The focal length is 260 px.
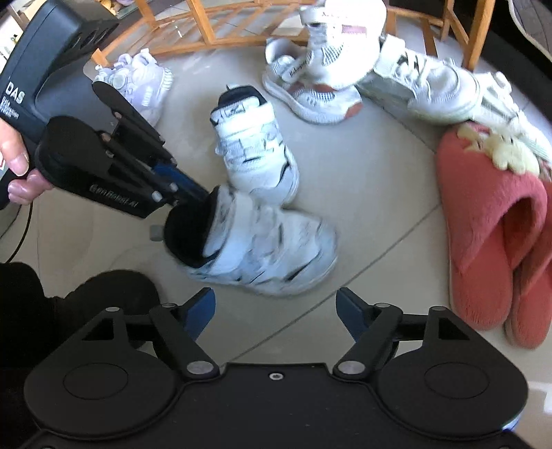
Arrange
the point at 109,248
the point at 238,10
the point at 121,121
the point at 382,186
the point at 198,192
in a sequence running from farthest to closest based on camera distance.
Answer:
the point at 238,10 > the point at 109,248 > the point at 382,186 > the point at 198,192 > the point at 121,121

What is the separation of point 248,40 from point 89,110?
314 millimetres

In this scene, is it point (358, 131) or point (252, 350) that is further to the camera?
point (358, 131)

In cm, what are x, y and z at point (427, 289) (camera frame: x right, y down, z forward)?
(14.4, 5.6, 21.4)

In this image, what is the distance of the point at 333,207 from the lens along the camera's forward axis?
0.263 meters

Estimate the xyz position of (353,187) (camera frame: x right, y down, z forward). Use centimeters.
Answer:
(8.1, -4.7, 26.6)

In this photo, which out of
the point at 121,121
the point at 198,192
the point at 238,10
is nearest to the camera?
the point at 121,121

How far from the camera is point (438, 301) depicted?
208 millimetres

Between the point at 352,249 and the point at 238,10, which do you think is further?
the point at 238,10

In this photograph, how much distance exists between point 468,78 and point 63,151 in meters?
0.346

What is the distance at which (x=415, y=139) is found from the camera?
272 millimetres

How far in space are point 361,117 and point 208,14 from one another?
0.526m

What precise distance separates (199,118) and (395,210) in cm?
30.2

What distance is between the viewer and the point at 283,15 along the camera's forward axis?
37.4 centimetres

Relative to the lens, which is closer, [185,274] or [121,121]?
[121,121]

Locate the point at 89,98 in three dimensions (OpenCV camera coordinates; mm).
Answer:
(-143, -100, 138)

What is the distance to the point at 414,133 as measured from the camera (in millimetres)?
275

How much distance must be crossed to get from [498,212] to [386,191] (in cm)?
12.5

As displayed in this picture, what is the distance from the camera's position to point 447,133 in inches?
9.16

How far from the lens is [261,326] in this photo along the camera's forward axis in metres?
0.234

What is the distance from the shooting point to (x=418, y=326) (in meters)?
0.077

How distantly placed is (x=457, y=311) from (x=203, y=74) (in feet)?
1.694

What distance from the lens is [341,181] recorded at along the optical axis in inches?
10.69
